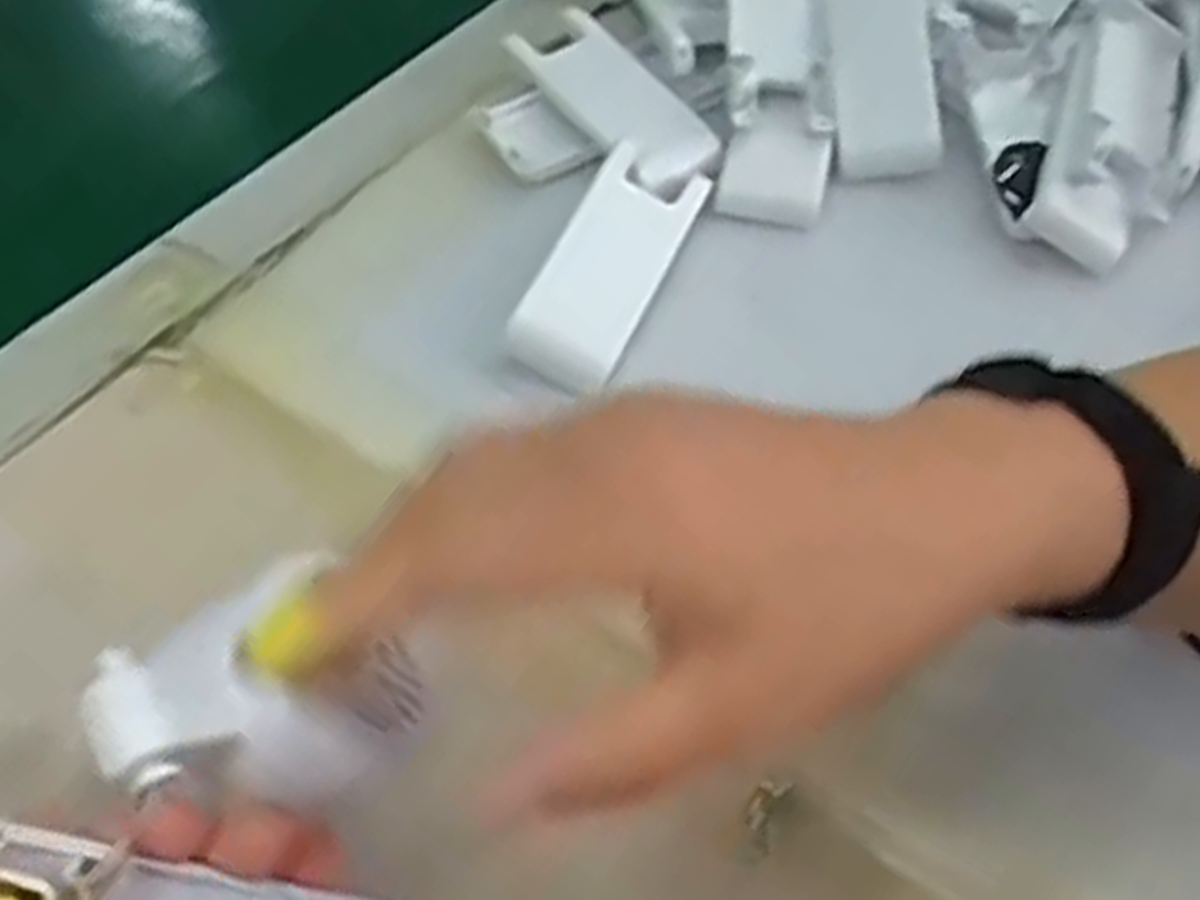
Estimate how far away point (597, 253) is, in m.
0.500
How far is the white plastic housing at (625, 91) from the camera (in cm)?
55.0
